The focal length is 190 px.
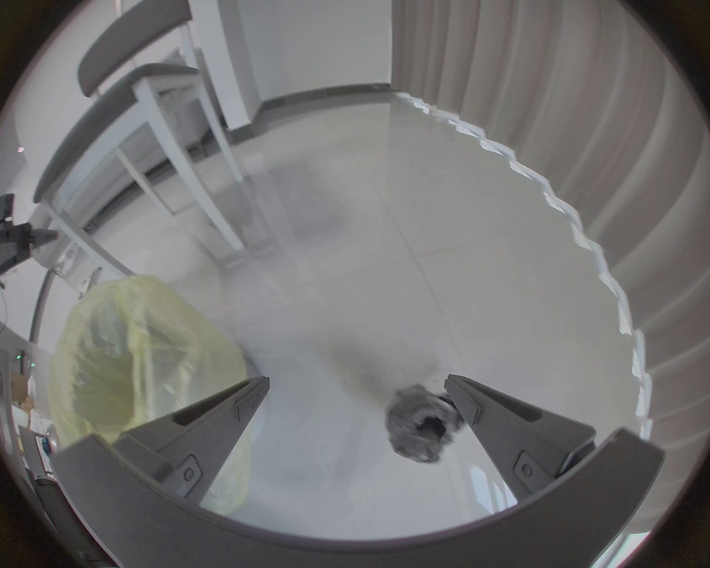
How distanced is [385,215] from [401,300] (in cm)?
22.9

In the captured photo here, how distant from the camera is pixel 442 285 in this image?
367 mm

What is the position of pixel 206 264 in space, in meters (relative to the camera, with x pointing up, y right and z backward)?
(0.053, -0.394, -0.430)

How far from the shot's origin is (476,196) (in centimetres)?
49.8

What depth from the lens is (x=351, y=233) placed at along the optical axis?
0.442 m

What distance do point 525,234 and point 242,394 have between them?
2.186ft

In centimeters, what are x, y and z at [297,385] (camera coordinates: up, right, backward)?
(-17.1, -9.8, -29.7)

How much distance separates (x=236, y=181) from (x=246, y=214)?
26.4 centimetres

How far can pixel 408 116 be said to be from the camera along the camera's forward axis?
0.879 m

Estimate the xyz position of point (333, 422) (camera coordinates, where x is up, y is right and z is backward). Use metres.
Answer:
(-0.221, -0.033, -0.268)

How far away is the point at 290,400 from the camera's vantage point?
0.934ft

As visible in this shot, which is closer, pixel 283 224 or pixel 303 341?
pixel 303 341

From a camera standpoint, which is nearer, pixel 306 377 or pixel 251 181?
pixel 306 377

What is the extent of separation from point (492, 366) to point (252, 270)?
1.745ft

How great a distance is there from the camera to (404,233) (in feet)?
1.423

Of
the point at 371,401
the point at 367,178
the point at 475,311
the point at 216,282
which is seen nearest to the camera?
the point at 371,401

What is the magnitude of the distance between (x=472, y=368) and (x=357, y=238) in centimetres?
35.5

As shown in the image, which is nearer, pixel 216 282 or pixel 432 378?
pixel 432 378

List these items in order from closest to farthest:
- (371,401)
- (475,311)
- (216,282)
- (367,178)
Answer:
(371,401) < (475,311) < (216,282) < (367,178)

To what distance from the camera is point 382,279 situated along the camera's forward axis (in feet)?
1.249

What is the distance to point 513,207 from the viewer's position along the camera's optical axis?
0.474 metres

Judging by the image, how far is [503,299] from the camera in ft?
1.125

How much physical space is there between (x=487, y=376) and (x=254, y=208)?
2.316 feet
